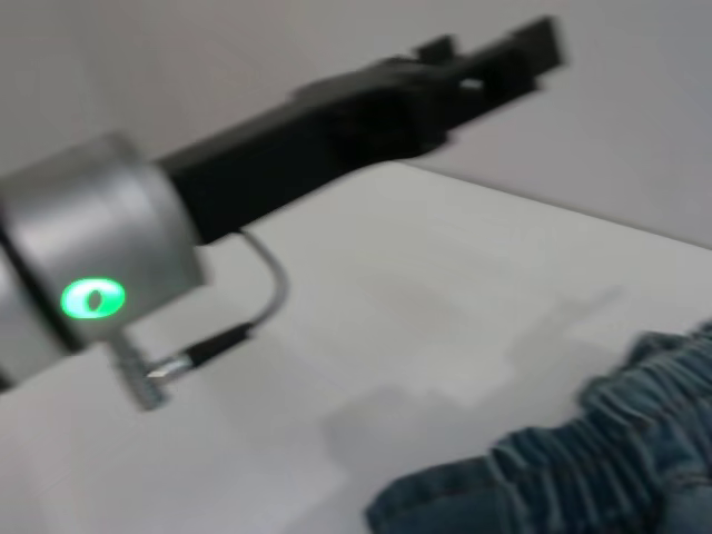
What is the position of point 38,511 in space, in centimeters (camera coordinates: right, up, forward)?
(-18.8, -14.0, 39.2)

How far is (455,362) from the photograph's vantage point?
407mm

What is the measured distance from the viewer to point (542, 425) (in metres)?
0.347

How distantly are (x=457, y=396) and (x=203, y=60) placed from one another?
1.855ft

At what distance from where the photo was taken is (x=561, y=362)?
15.18 inches

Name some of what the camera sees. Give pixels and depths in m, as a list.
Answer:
- waist (623,446): 0.314 m

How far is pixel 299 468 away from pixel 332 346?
0.337ft

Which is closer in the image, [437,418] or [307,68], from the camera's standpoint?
[437,418]

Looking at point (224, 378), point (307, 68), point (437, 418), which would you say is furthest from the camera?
point (307, 68)

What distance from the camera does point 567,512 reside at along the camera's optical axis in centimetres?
29.4

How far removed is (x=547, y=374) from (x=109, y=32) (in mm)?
778

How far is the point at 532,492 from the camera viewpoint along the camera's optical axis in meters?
0.303

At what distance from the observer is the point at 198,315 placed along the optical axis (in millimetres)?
533

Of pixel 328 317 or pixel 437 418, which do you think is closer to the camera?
pixel 437 418

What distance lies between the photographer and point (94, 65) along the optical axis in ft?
3.089

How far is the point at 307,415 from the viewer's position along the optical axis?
0.401 metres

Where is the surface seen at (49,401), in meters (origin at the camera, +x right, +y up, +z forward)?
(-0.224, -0.095, 0.485)

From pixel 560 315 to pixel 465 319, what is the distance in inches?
2.32
